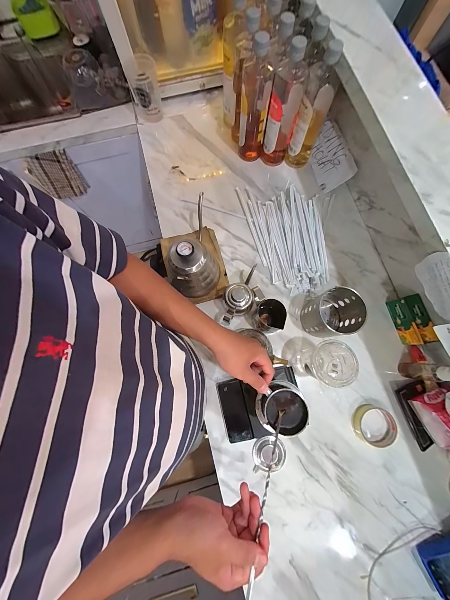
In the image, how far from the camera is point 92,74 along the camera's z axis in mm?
695

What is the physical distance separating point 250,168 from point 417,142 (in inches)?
16.28

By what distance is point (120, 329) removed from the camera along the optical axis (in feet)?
0.80

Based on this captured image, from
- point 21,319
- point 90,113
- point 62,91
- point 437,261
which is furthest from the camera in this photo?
point 62,91

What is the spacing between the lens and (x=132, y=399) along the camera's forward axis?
0.24 metres

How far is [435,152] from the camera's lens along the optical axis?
38.6cm

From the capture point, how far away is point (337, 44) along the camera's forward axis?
432 mm

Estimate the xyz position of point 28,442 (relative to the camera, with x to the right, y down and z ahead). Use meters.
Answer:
(-0.130, 0.095, 0.149)

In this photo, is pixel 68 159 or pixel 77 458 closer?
pixel 77 458

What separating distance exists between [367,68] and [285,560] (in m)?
0.99

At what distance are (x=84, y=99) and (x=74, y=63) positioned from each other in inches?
3.62

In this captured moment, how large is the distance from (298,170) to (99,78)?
68.4 centimetres

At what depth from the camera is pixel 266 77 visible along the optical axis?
1.698 feet

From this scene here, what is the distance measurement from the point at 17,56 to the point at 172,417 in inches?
53.15

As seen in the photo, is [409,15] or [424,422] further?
[409,15]

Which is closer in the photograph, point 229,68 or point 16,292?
point 16,292

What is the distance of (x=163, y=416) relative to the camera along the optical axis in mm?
278

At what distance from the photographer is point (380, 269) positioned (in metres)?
0.60

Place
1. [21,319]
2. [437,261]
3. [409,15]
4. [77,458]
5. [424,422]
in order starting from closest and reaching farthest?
1. [21,319]
2. [77,458]
3. [437,261]
4. [424,422]
5. [409,15]

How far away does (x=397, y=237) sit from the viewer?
554mm

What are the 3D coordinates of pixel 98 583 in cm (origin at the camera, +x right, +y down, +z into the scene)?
(-14.6, 32.7, 26.0)

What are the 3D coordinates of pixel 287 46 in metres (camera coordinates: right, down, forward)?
(0.134, -0.548, 0.486)

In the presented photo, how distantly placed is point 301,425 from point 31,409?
1.213 feet
